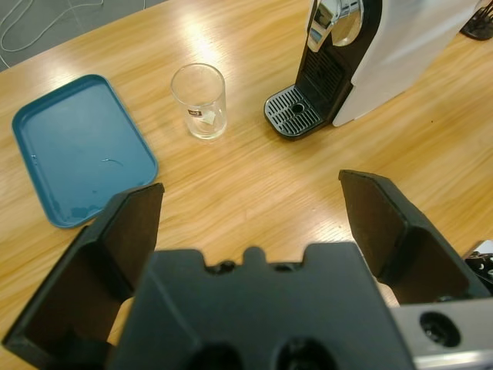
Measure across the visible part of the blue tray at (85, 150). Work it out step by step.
Actual size ≈ 17.0 cm
Edge pixels: (32, 177), (130, 118)
Size in pixels = √((130 − 32)² + (177 − 118)²) = 114 px
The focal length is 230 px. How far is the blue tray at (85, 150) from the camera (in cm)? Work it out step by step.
Depth = focal length × actual size / size in pixels = 230 × 17.0 / 114 = 34.3 cm
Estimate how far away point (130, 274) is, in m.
0.085
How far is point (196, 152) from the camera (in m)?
0.369
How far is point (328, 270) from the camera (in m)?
0.051
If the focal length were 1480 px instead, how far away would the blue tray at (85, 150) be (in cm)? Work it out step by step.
Depth = focal length × actual size / size in pixels = 1480 × 17.0 / 114 = 220.7 cm
